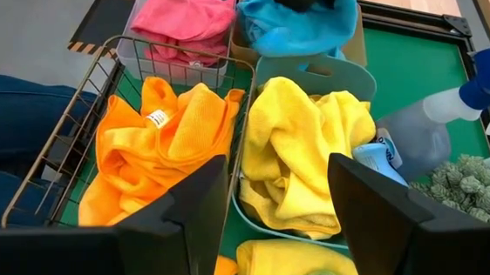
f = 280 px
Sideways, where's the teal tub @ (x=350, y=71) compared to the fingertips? 15.0 cm right.
